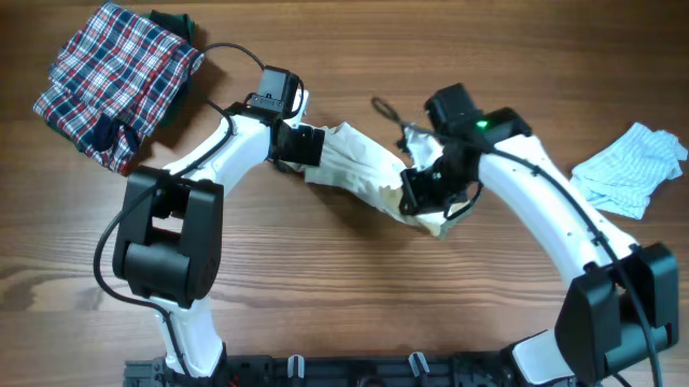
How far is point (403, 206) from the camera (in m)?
0.800
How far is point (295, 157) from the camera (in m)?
0.849
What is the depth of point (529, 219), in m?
0.514
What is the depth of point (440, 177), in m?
0.682
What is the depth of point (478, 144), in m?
0.549
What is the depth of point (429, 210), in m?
0.717
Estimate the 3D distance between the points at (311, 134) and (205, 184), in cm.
37.3
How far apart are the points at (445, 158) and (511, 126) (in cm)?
12.9
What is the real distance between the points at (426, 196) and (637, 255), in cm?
31.4
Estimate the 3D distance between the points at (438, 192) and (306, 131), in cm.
27.0
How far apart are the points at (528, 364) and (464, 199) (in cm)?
24.5
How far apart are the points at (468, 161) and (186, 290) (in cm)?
35.0
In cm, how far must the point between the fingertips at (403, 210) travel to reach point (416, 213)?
9.7
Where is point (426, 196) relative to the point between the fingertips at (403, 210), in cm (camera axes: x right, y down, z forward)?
2.3, -2.4, -9.8
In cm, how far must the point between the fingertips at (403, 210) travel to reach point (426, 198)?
10.4
